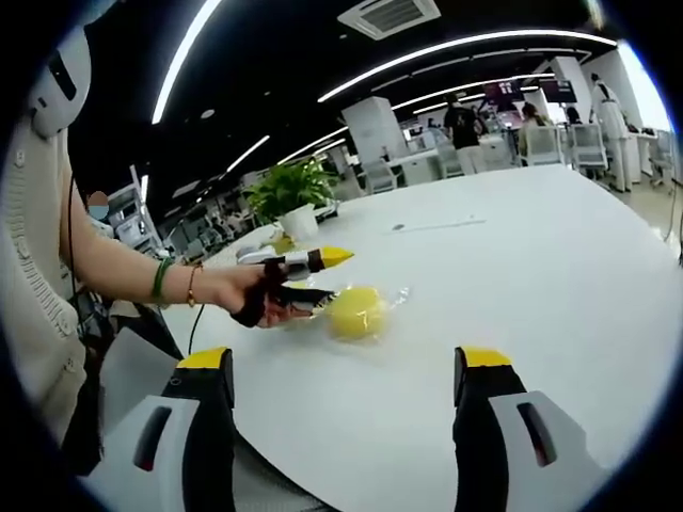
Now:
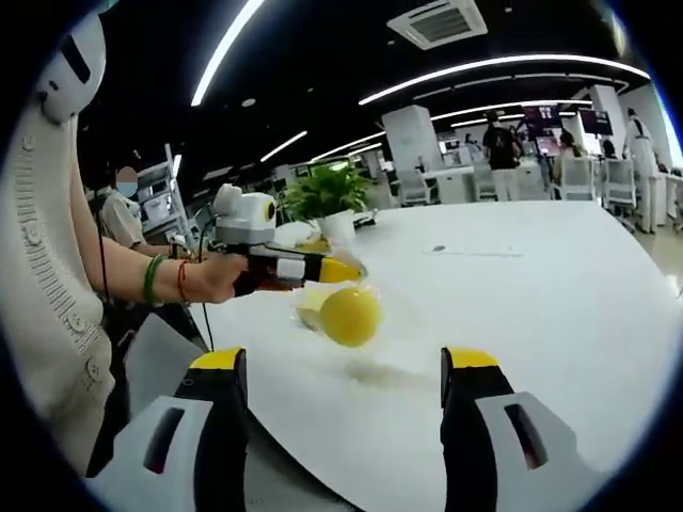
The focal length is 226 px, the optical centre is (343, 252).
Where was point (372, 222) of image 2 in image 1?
[335, 214]
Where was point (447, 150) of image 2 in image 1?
[411, 137]
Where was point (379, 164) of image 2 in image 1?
[345, 160]
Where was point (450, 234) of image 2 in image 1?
[412, 212]
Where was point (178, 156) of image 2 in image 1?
[145, 176]
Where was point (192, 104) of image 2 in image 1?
[153, 121]
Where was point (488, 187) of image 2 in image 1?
[455, 167]
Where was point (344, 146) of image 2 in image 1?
[308, 146]
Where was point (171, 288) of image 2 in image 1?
moved
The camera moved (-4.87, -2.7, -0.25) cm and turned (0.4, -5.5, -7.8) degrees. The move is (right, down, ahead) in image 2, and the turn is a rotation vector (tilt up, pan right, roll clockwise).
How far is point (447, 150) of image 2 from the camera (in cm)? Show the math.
Same point in image 1: (411, 137)
Lens distortion: too large to triangulate
Depth by eye ≈ 482.7 cm
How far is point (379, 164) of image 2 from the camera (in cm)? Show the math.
Same point in image 1: (345, 160)
Lens distortion: small
Corrected for the turn = (345, 160) rotated by (-0.4, 5.5, 7.8) degrees = (379, 164)
Disparity in x = 379 - 379 = 0 px, too small to triangulate
Depth by eye ≈ 524.4 cm
